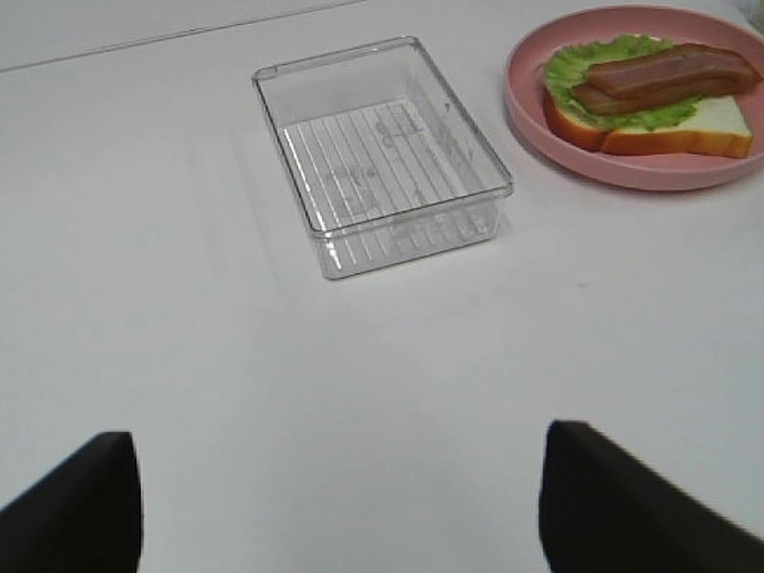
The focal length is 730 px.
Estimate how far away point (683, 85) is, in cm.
53.0
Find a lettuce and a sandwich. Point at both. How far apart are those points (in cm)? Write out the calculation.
Lettuce: pixel (570, 61), depth ≈ 57.3 cm
Sandwich: pixel (629, 94), depth ≈ 52.8 cm
Gap in the image plane ≈ 4.7 cm
Depth gap = 57.3 - 52.8 = 4.5 cm
Distance = √(gap in the image plane² + depth gap²) = √(4.7² + 4.5²) = 6.5 cm
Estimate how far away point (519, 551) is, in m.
0.356
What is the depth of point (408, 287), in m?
0.470
